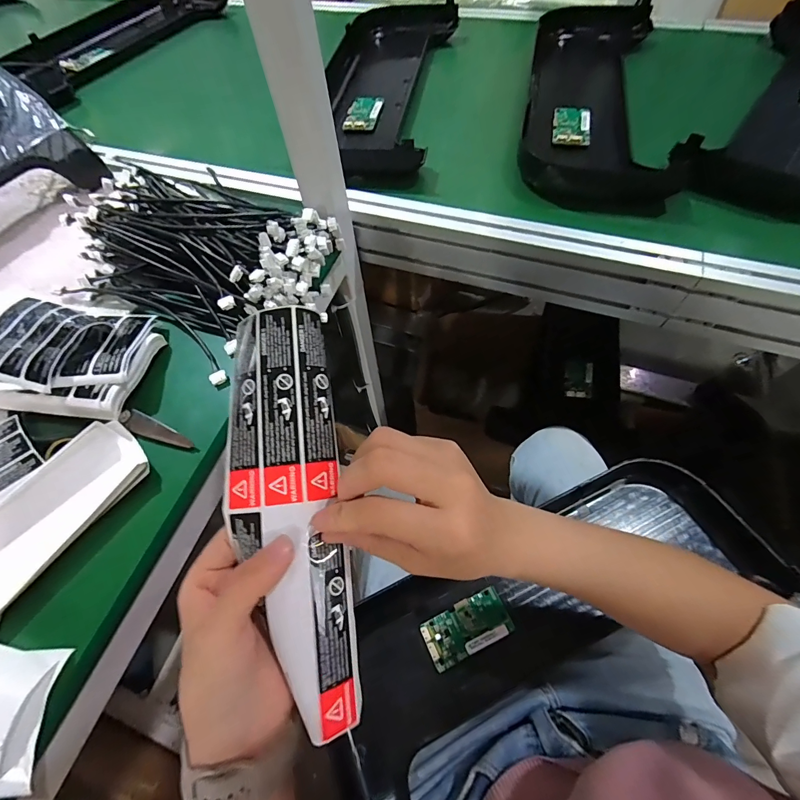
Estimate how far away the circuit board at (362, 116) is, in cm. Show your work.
Opposite edges: (342, 130), (383, 98)
Real span ≈ 8.0 cm
Apparent span = sqrt((383 - 342)^2 + (130 - 98)^2) = 52 px
Focal length ≈ 380 px
Distance = focal length * real span / apparent span = 380 * 8.0 / 52 = 58.5 cm
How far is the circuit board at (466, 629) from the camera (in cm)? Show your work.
Opposite edges: (427, 650), (505, 605)
Real span ≈ 9.9 cm
Apparent span = sqrt((505 - 427)^2 + (650 - 605)^2) = 90 px
Distance = focal length * real span / apparent span = 380 * 9.9 / 90 = 41.8 cm
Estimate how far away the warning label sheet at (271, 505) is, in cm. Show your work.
Opposite edges: (271, 308), (318, 745)
Real span ≈ 26.0 cm
Apparent span = sqrt((318 - 271)^2 + (745 - 308)^2) = 440 px
Distance = focal length * real span / apparent span = 380 * 26.0 / 440 = 22.5 cm
